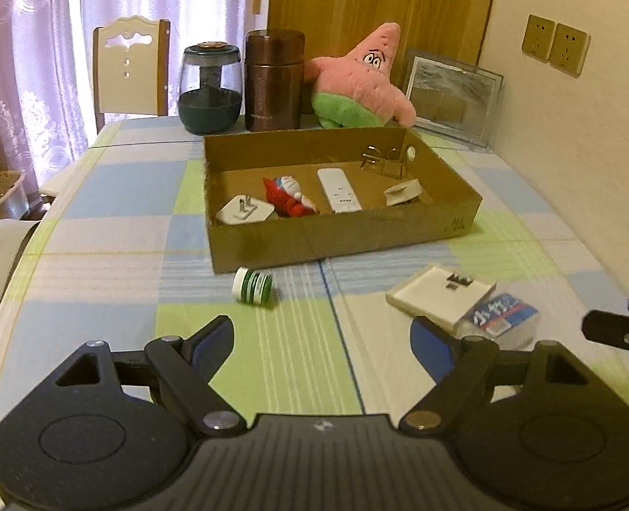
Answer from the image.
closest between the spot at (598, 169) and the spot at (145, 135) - The spot at (598, 169)
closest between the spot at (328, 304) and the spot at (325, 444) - The spot at (325, 444)
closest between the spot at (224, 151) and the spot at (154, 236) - The spot at (154, 236)
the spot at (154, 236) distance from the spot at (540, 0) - 794 mm
